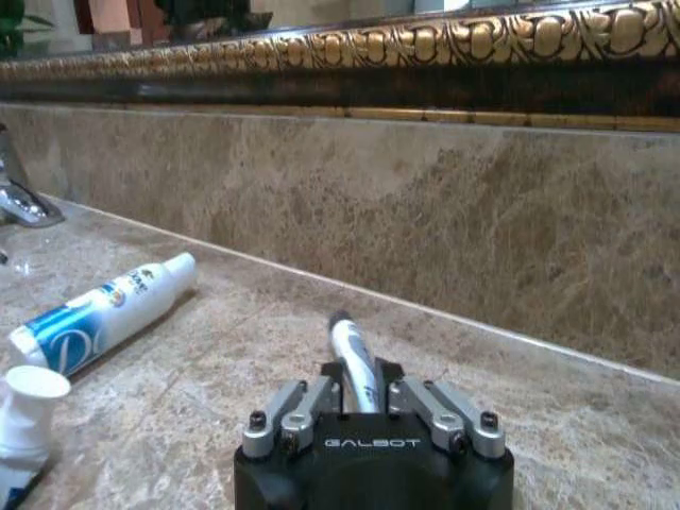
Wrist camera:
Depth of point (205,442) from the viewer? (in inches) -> approx. 8 inches
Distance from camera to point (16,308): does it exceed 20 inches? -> no
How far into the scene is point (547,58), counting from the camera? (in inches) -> approx. 9 inches
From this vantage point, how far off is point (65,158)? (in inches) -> approx. 23 inches
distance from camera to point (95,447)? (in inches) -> approx. 8 inches
